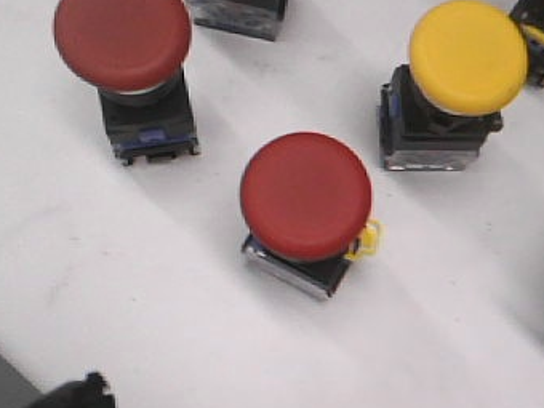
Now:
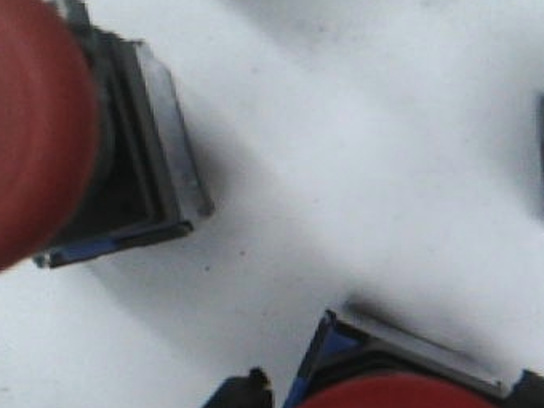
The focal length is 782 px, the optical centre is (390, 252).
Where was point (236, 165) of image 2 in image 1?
[217, 128]
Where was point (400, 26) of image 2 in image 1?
[307, 67]
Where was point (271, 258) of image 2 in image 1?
[233, 177]
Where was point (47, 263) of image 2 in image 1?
[120, 154]
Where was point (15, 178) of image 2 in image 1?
[163, 51]
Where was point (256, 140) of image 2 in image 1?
[229, 116]
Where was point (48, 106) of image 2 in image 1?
[177, 28]
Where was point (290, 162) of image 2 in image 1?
[246, 129]
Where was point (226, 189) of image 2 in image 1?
[211, 140]
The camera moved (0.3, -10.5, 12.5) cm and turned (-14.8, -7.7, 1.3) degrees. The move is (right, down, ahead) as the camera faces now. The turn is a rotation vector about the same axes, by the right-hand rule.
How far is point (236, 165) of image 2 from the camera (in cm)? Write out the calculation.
Match in image 1: (217, 128)
Lens distortion: small
Corrected for the turn = (217, 128) rotated by (14.8, 7.7, -1.3) degrees = (311, -85)
Parallax in y = -85 - 165 = -250 px
Pixels from centre = -85 - 252 = -337 px
Depth = (focal length * move down - pixels from centre * move ahead) / parallax = (782 * (-10.5) - (-337) * 12.5) / (-250) = (-8211 - (-4212.5)) / (-250) = -3998.5 / (-250) = 16.0 cm
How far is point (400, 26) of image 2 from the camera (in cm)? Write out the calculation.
Match in image 1: (307, 67)
Lens distortion: small
Corrected for the turn = (307, 67) rotated by (14.8, 7.7, -1.3) degrees = (403, -163)
Parallax in y = -163 - 26 = -189 px
Pixels from centre = -163 - 252 = -415 px
Depth = (focal length * move down - pixels from centre * move ahead) / parallax = (782 * (-10.5) - (-415) * 12.5) / (-189) = (-8211 - (-5187.5)) / (-189) = -3023.5 / (-189) = 16.0 cm
